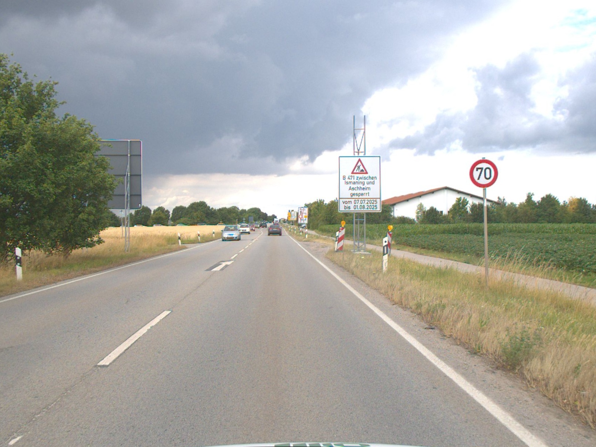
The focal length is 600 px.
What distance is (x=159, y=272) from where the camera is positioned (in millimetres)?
18707

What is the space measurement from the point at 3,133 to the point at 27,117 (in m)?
2.19

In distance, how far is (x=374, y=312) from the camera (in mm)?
10263

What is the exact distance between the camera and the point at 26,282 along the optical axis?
15.4 metres

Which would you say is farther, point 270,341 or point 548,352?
point 270,341

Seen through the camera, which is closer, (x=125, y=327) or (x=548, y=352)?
(x=548, y=352)

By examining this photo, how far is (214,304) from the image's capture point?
438 inches

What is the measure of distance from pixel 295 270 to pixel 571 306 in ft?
36.4

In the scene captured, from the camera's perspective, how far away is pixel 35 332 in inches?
329

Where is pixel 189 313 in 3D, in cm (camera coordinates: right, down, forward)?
(-181, 144, 1005)

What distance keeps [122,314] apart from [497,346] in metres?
6.03

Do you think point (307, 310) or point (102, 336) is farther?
point (307, 310)

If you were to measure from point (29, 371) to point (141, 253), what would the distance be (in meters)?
23.6

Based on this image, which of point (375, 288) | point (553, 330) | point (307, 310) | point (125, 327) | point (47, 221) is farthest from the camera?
point (47, 221)

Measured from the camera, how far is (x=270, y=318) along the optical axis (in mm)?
9513

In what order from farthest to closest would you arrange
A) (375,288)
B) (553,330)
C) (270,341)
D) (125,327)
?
(375,288) → (125,327) → (270,341) → (553,330)

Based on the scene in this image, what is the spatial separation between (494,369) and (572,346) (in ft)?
2.68

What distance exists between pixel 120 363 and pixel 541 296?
7922 mm

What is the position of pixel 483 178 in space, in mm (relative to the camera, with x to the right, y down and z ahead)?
(3864, -885, 12557)

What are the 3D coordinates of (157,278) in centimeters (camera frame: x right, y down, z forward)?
(-395, 147, 1692)

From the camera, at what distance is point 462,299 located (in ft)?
32.8

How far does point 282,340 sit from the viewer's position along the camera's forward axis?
772 cm

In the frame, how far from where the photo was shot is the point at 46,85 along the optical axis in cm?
2126
